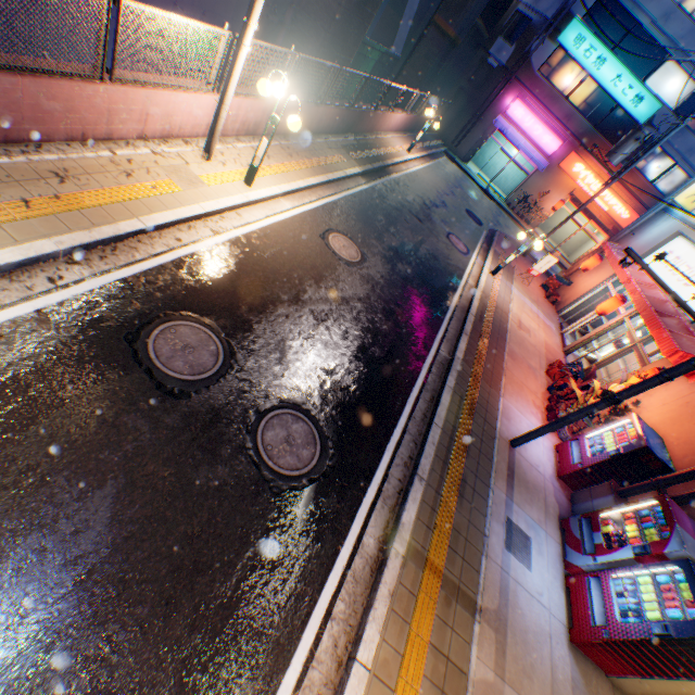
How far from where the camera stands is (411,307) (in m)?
9.82

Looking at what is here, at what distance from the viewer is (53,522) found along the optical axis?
337 cm

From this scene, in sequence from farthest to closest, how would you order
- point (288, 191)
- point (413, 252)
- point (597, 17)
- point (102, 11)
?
1. point (597, 17)
2. point (413, 252)
3. point (288, 191)
4. point (102, 11)

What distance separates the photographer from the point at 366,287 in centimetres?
910

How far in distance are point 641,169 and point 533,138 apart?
7.50 metres

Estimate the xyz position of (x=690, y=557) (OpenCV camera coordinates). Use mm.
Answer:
(5461, 3349, 5539)

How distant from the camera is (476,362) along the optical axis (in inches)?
382

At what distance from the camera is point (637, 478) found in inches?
305

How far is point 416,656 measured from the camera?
4344mm

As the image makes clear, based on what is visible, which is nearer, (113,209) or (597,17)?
(113,209)

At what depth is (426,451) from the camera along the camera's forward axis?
21.5 feet

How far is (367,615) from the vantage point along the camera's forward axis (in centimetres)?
434

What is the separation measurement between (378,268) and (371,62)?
4398 cm

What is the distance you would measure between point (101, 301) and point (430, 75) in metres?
26.7

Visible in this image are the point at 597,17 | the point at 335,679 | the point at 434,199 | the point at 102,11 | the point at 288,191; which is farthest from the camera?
the point at 597,17

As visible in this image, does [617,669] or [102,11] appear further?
[617,669]

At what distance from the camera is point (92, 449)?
3871mm

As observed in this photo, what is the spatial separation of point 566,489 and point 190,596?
8.65 meters

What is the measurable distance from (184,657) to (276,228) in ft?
25.1

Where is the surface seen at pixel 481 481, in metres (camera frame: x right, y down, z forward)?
(2.68, 2.68, 6.94)

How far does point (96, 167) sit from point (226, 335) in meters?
3.67

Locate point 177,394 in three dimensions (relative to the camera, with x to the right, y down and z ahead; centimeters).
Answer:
(-232, 64, 474)

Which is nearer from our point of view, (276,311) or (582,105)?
(276,311)
